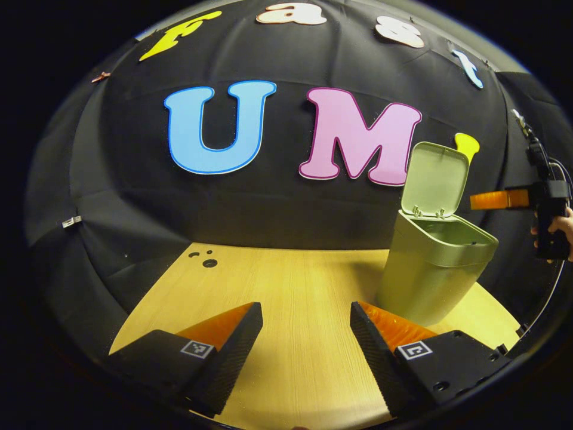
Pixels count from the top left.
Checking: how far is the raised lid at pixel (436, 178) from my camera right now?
In this image, the depth of the raised lid at pixel (436, 178) is roughly 0.352 meters.
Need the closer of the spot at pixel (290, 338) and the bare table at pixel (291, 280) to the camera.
The nearer to the camera, of the spot at pixel (290, 338) and the bare table at pixel (291, 280), is the spot at pixel (290, 338).
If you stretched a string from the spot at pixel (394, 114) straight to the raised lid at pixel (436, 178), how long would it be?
Measured in 3D, the distance from the spot at pixel (394, 114) to the raised lid at pixel (436, 178) is 0.237 meters.
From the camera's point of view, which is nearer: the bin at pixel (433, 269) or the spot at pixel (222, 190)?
Between the spot at pixel (222, 190) and the bin at pixel (433, 269), the nearer to the camera turns out to be the bin at pixel (433, 269).
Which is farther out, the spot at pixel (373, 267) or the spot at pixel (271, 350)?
Seen from the camera, of the spot at pixel (373, 267) and the spot at pixel (271, 350) the further one is the spot at pixel (373, 267).
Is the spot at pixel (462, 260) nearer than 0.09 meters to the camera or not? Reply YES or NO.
NO
